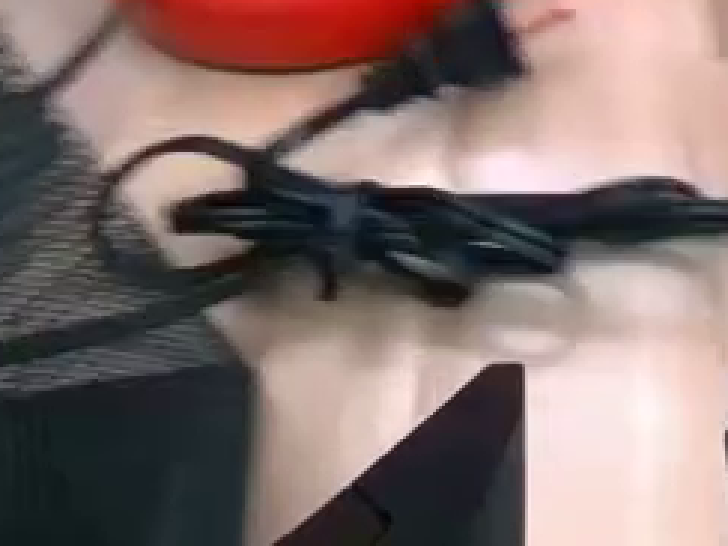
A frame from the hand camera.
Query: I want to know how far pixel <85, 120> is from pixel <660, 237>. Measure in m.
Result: 0.161 meters
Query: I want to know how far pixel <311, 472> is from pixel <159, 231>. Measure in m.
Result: 0.078 meters
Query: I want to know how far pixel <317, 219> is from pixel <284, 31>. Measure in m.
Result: 0.069 meters
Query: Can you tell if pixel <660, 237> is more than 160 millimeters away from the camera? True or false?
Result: True
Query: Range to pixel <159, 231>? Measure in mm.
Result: 241 millimeters
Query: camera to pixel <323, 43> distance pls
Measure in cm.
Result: 25.4 centimeters
